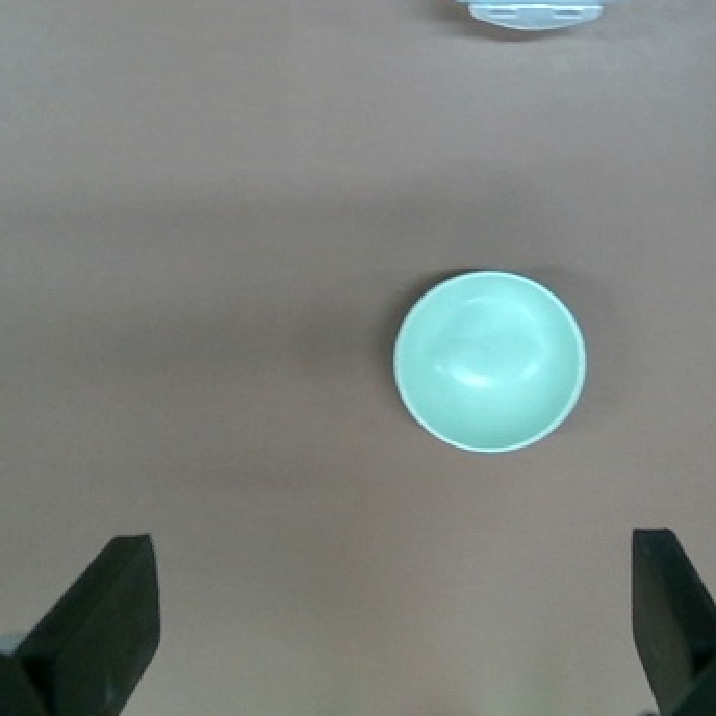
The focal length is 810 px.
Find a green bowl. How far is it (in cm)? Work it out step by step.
Pixel: (492, 352)
Opposite edges: (394, 361), (585, 361)
Size in the image = 585 - 394 = 191 px
Actual size ≈ 14.0 cm
Distance = focal length × actual size / size in the image = 810 × 14.0 / 191 = 59.4 cm
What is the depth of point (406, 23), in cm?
57.5
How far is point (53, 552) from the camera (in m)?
0.666
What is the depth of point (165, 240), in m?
0.611
